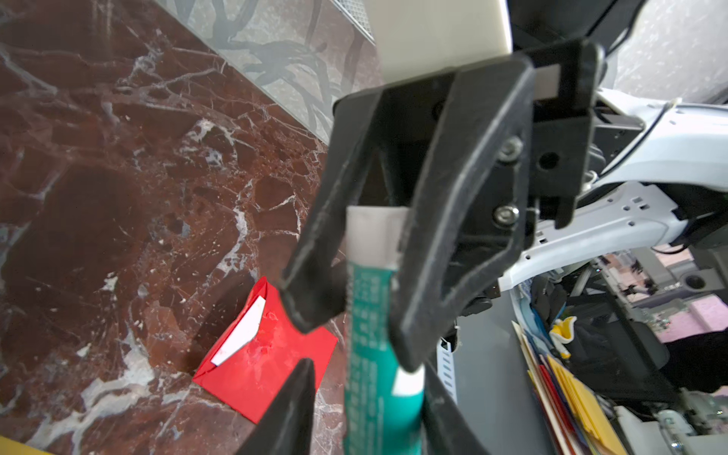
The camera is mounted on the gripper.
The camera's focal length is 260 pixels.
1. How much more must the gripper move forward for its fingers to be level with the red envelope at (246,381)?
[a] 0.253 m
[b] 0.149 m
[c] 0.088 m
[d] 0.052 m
[c] 0.088 m
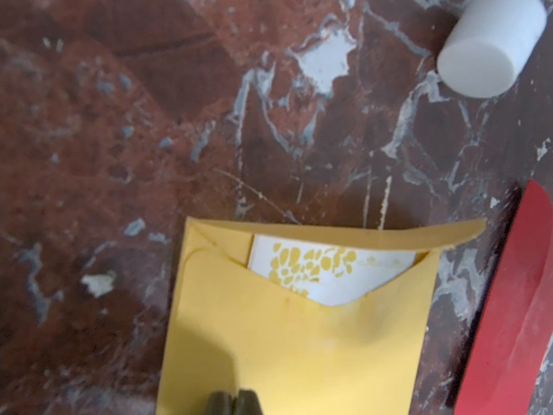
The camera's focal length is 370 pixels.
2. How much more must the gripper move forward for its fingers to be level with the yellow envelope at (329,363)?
0.020 m
